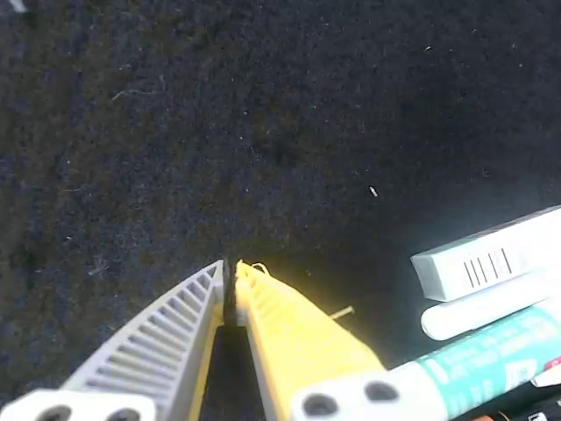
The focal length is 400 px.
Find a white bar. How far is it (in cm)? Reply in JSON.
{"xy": [492, 258], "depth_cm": 14.7}
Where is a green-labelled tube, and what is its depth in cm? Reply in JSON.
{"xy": [495, 368], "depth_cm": 13.9}
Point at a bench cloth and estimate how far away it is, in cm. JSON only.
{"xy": [264, 115], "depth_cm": 15.8}
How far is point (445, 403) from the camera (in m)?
0.14
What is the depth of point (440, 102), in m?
0.16
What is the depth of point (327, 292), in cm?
15.4
